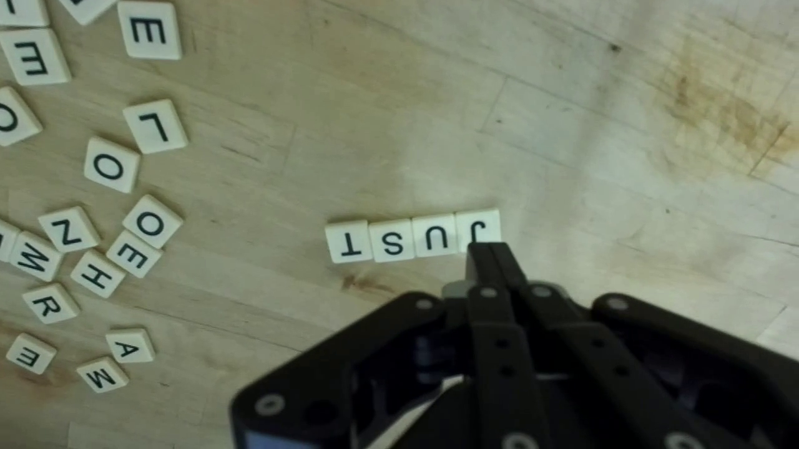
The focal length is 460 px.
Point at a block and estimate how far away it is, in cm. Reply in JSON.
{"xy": [142, 42], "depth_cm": 16.3}
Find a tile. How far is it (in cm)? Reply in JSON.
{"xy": [348, 242], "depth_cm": 19.9}
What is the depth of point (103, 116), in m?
0.180
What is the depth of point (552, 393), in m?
0.091
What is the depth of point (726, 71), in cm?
16.9
